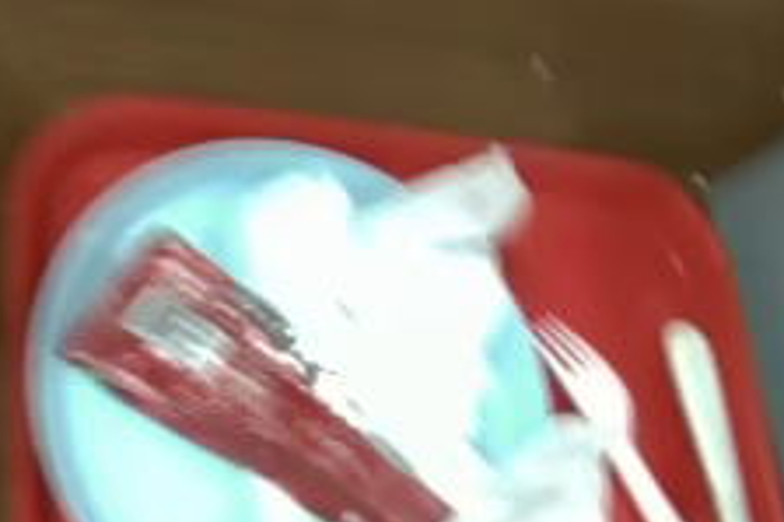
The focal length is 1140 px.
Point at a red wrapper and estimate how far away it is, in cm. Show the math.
Position in the image: (187, 345)
Endpoints: (108, 288), (446, 520)
Span in the image = √((446 − 108)² + (520 − 288)²) = 410 px
Actual span ≈ 13.2 cm
Distance from the camera = focal length × actual span / span in the image = 1140 × 13.2 / 410 = 36.7 cm
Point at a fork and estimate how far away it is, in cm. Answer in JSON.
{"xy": [596, 390], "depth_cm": 43.7}
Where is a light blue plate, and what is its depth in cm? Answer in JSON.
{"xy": [162, 506], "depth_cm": 36.6}
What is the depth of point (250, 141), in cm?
41.3
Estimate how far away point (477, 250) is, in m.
0.409
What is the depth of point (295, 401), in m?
0.367
